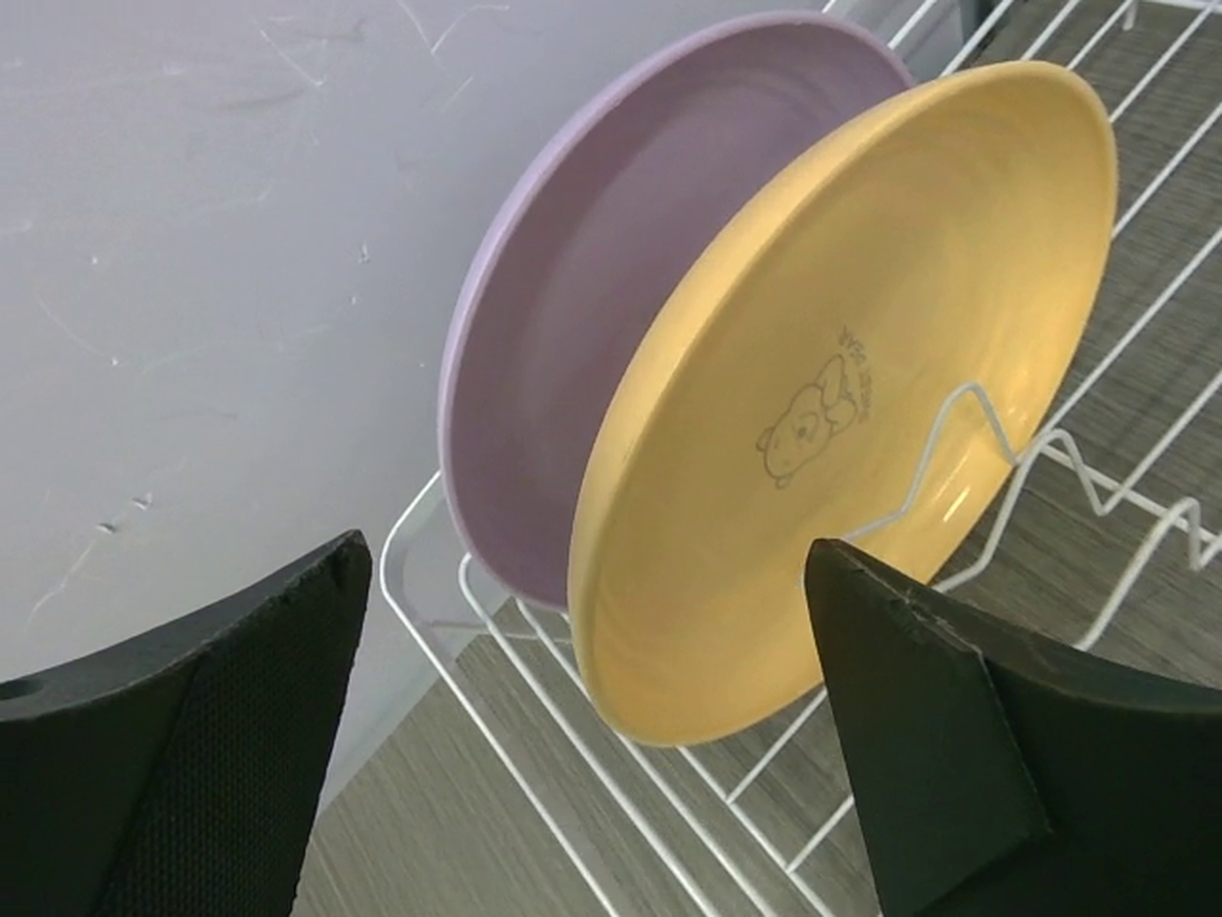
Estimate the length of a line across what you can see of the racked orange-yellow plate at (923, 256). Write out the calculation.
True size ~ 17.9 cm
Opposite edges: (582, 672), (1089, 88)
Size in the image = sqrt((1089 - 582)**2 + (672 - 88)**2) = 773 px
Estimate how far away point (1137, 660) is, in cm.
24.5
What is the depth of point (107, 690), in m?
0.074
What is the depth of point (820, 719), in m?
0.287
